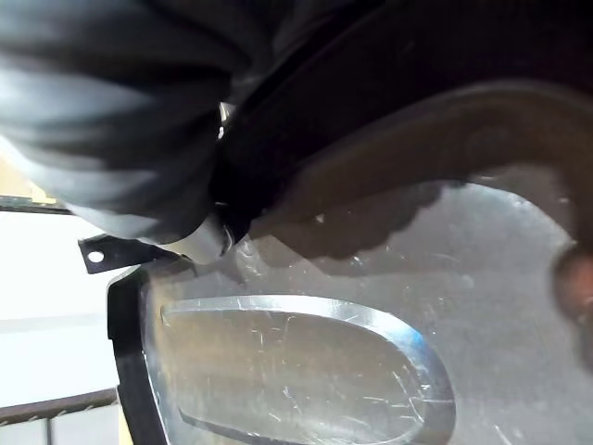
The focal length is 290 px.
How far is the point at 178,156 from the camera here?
66mm

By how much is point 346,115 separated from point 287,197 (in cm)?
3.4

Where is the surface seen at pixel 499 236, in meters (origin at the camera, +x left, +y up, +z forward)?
(-0.052, 0.000, 0.071)

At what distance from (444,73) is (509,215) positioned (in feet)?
0.121

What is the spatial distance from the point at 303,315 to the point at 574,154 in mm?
88

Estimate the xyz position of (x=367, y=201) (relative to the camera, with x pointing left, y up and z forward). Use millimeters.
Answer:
(-26, 11, 89)

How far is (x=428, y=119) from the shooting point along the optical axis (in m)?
0.075

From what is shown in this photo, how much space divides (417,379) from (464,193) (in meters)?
0.056

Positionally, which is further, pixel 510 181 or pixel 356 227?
pixel 356 227

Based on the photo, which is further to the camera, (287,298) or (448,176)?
(287,298)

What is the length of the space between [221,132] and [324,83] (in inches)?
1.61

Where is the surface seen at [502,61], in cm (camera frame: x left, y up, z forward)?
(-4.8, 3.8, 6.3)

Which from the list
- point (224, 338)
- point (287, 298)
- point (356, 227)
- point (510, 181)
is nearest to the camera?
point (510, 181)

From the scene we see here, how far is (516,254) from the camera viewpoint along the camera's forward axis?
2.73 inches

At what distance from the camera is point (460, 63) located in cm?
6.7

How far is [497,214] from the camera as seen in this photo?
0.071m

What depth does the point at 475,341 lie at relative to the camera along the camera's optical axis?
0.078 meters

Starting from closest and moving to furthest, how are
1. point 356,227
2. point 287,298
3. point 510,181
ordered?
point 510,181, point 356,227, point 287,298

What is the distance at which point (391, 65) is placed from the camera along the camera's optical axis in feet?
0.240

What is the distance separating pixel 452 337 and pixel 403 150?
0.053m

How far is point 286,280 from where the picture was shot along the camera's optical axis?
0.115m

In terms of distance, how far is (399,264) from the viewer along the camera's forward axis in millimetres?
87
